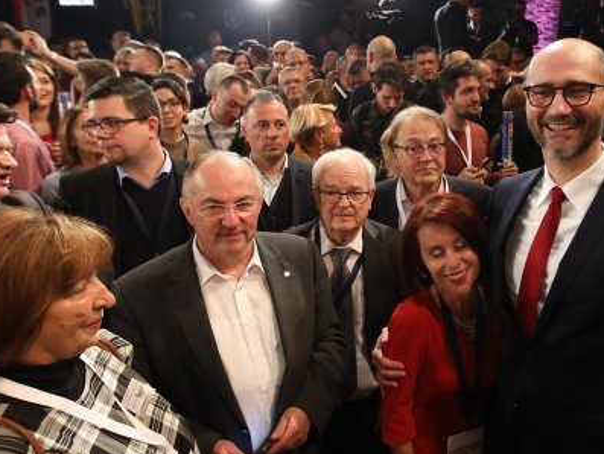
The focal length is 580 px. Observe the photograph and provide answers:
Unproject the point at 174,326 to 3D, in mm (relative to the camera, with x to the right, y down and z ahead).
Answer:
(-365, 298, 1861)

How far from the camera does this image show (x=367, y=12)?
10226 mm

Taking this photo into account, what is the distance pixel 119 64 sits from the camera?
5823mm

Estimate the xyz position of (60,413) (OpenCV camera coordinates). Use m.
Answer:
(-0.45, 0.36, 1.24)

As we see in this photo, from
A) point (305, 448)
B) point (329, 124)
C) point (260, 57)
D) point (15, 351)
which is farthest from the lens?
point (260, 57)

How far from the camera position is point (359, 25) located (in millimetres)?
9703

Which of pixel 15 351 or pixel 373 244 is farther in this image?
pixel 373 244

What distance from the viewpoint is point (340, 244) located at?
88.0 inches

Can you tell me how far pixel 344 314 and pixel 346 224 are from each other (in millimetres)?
345

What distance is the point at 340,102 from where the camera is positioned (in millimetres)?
6104

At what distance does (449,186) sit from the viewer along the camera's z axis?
8.29ft

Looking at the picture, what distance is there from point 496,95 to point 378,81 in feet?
5.17

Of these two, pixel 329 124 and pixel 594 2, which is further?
pixel 594 2

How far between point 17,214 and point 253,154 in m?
1.96

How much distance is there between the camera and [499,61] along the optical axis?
5.42 metres

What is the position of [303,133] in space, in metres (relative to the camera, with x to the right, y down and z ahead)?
(0.03, -0.59, 3.70)

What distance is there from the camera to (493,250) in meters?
1.65

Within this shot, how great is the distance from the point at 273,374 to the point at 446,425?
1.90ft

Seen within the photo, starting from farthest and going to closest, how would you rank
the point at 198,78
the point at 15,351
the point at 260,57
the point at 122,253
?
the point at 198,78 > the point at 260,57 > the point at 122,253 > the point at 15,351

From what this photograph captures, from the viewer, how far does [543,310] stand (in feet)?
4.75

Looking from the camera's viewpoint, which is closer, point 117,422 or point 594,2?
point 117,422

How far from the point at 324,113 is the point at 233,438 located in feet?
7.67

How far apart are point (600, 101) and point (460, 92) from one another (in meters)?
2.24
